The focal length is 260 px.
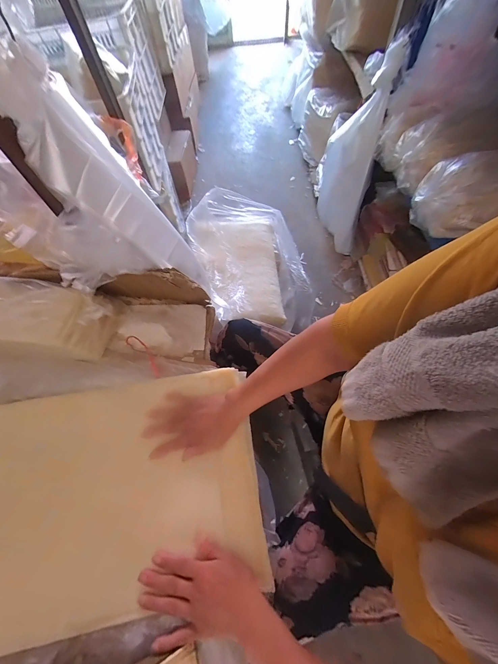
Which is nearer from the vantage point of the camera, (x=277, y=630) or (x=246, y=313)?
(x=277, y=630)

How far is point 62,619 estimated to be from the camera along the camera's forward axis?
338 mm

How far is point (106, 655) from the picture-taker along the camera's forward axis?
0.326 meters

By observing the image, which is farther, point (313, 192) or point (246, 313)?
point (313, 192)

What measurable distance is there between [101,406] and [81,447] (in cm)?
7.2

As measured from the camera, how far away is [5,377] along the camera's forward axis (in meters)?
0.481

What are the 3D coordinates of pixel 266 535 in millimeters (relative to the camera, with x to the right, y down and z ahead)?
(27, 307, 388)

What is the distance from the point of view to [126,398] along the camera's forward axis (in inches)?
18.64

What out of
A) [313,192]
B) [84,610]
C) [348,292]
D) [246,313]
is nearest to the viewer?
[84,610]

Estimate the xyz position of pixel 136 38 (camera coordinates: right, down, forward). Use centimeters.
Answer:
(-44.5, -115.6, 101.2)

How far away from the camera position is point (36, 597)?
0.348 metres

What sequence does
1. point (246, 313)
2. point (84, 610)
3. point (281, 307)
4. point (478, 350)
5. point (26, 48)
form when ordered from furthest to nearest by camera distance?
1. point (281, 307)
2. point (246, 313)
3. point (84, 610)
4. point (26, 48)
5. point (478, 350)

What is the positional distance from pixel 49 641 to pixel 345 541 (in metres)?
0.425

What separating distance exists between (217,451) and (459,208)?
2.504 feet

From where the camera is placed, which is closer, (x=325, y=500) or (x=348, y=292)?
(x=325, y=500)

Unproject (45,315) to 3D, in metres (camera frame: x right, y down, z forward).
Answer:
(-0.355, -0.028, 0.447)

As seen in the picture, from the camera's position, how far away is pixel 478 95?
2.345 ft

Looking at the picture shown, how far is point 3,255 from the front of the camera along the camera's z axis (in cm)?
53.5

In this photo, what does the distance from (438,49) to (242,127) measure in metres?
1.548

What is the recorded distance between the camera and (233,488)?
0.417 m

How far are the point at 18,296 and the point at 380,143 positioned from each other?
108.1 centimetres

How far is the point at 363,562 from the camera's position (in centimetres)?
39.7

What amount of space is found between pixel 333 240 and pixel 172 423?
114.1cm
